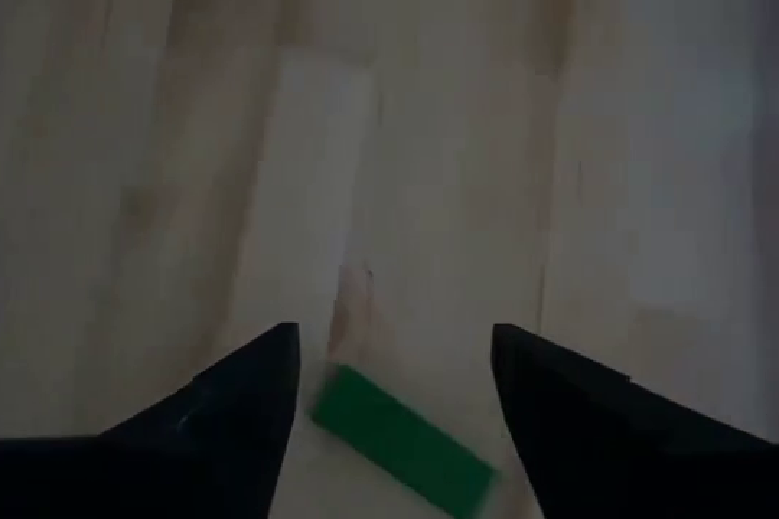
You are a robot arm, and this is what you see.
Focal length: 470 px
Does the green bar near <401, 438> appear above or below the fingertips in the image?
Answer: below
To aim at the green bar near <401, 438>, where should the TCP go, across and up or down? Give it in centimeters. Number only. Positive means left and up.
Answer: -0.8, -7.3
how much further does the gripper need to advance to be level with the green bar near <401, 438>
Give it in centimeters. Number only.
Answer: 5.0
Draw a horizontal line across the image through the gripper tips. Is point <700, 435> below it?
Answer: yes
